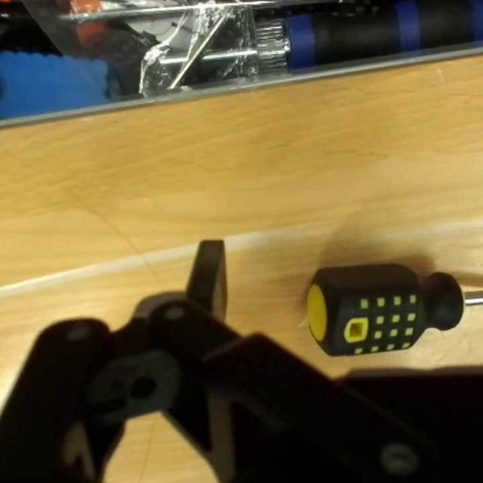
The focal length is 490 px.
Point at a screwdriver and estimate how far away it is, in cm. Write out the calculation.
Location: (371, 309)
Edge pixels: (398, 264), (404, 348)
Size in the image = sqrt((404 - 398)**2 + (348 - 264)**2) = 84 px
Physical size ~ 3.8 cm
Distance = focal length * physical size / size in the image = 490 * 3.8 / 84 = 22.2 cm
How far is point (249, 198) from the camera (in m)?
0.222
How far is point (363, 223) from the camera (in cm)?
22.9
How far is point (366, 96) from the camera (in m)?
0.212
